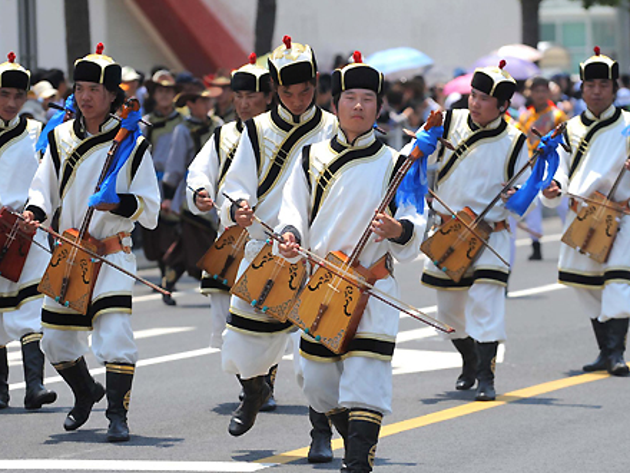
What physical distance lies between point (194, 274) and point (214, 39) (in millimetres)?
27064

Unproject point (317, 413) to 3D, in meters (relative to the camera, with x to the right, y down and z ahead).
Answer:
(0.01, 0.87, 14.04)

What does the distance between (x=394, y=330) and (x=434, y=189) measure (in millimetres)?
5668

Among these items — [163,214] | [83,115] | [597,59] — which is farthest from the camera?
[163,214]

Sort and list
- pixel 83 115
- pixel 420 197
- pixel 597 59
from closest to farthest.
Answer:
pixel 420 197 → pixel 83 115 → pixel 597 59

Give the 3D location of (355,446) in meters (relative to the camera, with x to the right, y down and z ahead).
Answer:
(0.18, 0.92, 12.51)

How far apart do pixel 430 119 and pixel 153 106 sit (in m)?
17.5

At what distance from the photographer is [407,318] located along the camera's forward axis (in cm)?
2444

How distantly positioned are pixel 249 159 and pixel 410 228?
2.70 metres

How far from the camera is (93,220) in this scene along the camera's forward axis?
607 inches

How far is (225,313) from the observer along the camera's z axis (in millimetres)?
18008

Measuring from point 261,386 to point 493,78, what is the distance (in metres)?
3.74

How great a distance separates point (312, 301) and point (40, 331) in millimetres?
5032

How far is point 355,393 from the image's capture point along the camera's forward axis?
12475 millimetres

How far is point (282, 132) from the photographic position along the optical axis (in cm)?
1523

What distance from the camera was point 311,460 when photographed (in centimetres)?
1423

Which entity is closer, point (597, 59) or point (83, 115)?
point (83, 115)

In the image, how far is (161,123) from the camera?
90.8ft

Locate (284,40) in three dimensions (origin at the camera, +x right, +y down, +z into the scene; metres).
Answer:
(-0.16, -1.00, 14.52)

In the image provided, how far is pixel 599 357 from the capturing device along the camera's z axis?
1971 cm

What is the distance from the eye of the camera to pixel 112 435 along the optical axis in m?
15.1

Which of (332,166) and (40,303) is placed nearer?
(332,166)

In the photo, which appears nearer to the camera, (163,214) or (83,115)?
(83,115)
